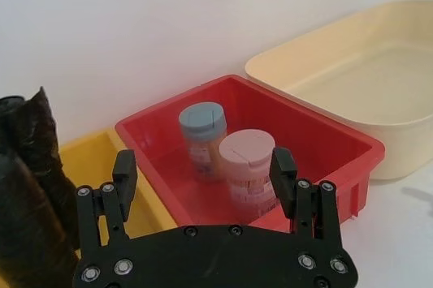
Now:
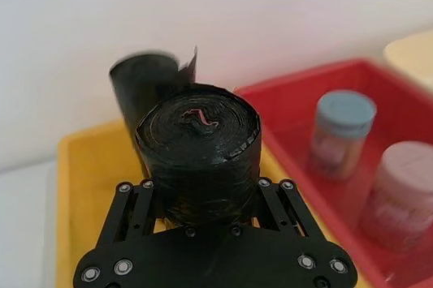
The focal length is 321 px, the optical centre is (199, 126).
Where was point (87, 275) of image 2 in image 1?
on the gripper
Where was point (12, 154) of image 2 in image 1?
out of view
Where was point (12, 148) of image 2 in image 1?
out of view
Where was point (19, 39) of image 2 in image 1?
out of view
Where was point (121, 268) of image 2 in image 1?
on the gripper
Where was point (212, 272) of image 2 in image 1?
on the gripper
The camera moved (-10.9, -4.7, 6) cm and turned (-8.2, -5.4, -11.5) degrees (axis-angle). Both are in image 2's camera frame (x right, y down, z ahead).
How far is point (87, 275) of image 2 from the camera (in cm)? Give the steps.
Match in image 1: it moves with the camera, so can't triangulate
Depth ≈ 10.6 cm
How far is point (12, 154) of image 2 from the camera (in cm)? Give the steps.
Match in image 1: out of view, so can't triangulate
Depth ≈ 45.4 cm
